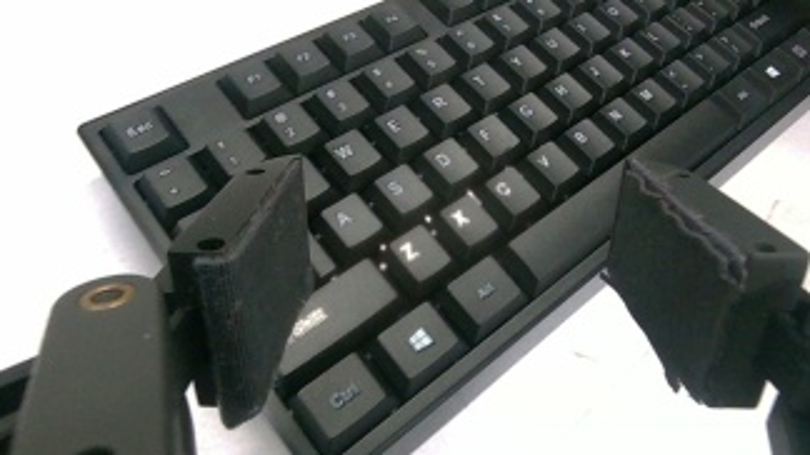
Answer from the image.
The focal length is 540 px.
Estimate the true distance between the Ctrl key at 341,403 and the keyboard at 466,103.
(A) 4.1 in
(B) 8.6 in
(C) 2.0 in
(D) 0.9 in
(A)
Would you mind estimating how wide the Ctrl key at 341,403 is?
0.8 in
